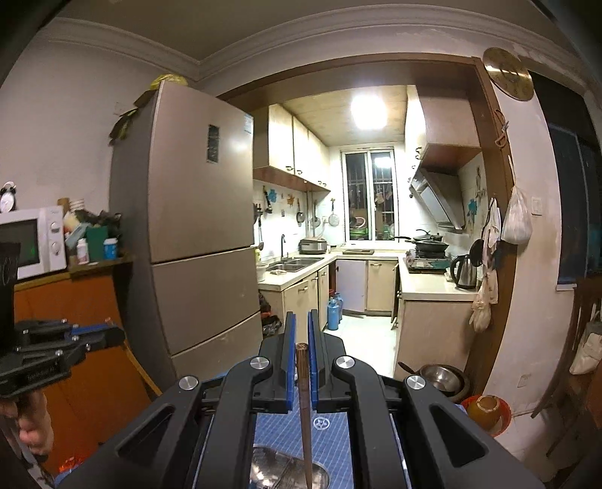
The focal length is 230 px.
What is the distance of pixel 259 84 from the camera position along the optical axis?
3.746 feet

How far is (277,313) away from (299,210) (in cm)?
184.0

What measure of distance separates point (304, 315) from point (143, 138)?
1.704 meters

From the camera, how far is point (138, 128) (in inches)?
26.84

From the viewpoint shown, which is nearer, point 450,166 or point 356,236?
point 450,166

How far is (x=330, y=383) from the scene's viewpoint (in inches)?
2.87

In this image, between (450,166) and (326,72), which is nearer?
(326,72)

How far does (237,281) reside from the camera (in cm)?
104.7

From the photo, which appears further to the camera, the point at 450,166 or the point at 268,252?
the point at 268,252

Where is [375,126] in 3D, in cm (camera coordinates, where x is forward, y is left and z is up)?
(231.5, -88.4, 152.8)

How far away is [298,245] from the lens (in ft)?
10.326

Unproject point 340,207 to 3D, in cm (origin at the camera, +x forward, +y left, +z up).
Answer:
(327.8, -57.8, 71.2)

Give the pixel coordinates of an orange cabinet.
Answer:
[78, 398]

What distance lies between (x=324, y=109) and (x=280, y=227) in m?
1.423

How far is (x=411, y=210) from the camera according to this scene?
2884mm

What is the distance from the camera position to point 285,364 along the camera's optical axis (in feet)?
0.266

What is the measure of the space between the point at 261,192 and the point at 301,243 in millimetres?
1028

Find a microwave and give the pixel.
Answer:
(32,241)

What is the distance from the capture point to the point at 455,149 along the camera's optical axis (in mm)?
1095
